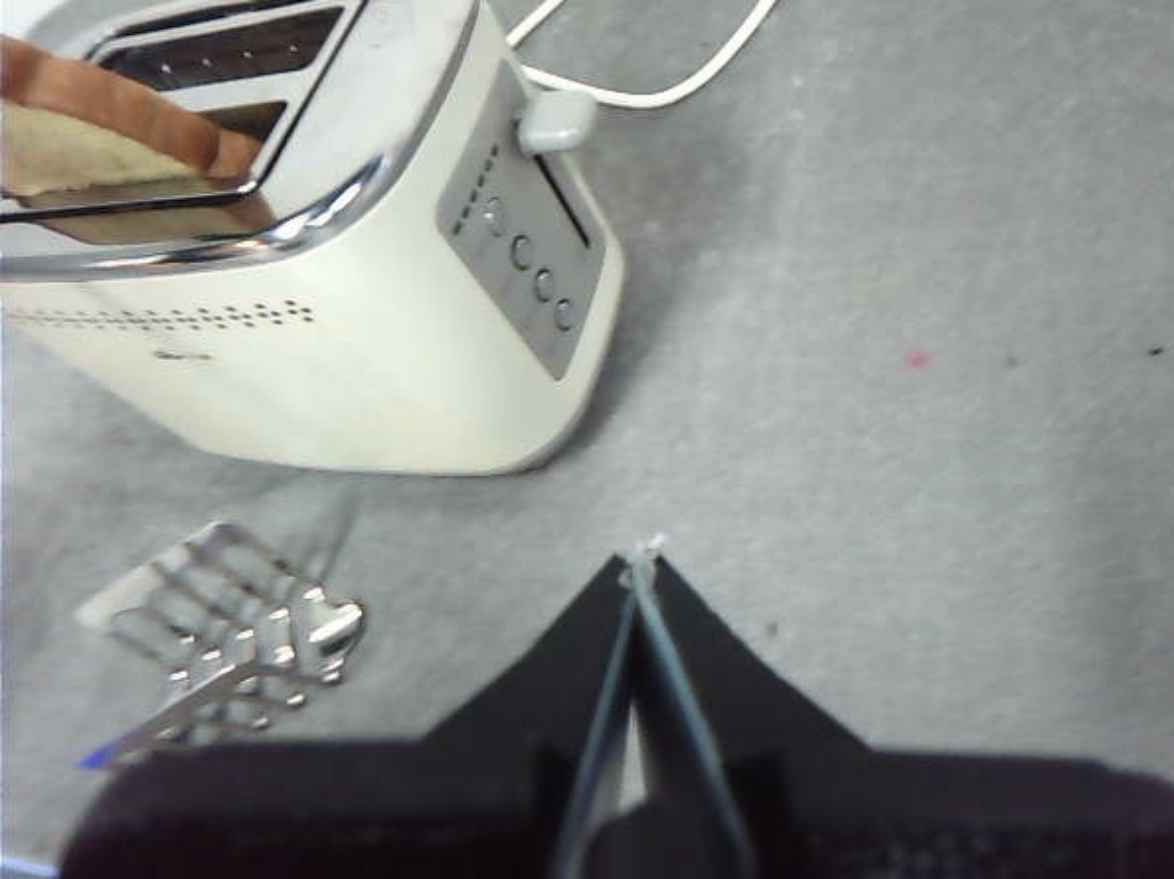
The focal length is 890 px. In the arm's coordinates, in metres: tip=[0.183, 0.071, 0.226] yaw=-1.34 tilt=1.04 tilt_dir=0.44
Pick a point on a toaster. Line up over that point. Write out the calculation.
Toaster: pixel (388, 301)
Spot straight below the gripper: (857, 843)
Gap right in the image: about -0.117 m
Gap up in the image: about 0.148 m
Image right, in the arm's axes = (cos(yaw), sin(yaw)) = (cos(-1.34), sin(-1.34)) = (0.229, -0.973)
Image up, in the arm's axes = (-sin(yaw), cos(yaw)) = (0.973, 0.229)
Move = gap right * image right + gap up * image up = -0.117 * (0.229, -0.973) + 0.148 * (0.973, 0.229) = (0.117, 0.148) m
Target = tip + move = (0.183, 0.071) + (0.117, 0.148) = (0.300, 0.219) m
Length of the move = sqrt(0.117^2 + 0.148^2) = 0.189 m
Lined up before the move (within 0.02 m)? 0.189 >= 0.02, so no
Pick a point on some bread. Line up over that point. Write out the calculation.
Bread: pixel (85, 127)
Spot straight below the gripper: (857, 843)
Gap right in the image: about -0.196 m
Gap up in the image: about 0.188 m
Image right, in the arm's axes = (cos(yaw), sin(yaw)) = (cos(-1.34), sin(-1.34)) = (0.229, -0.973)
Image up, in the arm's axes = (-sin(yaw), cos(yaw)) = (0.973, 0.229)
Move = gap right * image right + gap up * image up = -0.196 * (0.229, -0.973) + 0.188 * (0.973, 0.229) = (0.138, 0.234) m
Target = tip + move = (0.183, 0.071) + (0.138, 0.234) = (0.321, 0.305) m
Length of the move = sqrt(0.138^2 + 0.234^2) = 0.272 m
Lined up before the move (within 0.02 m)? 0.272 >= 0.02, so no
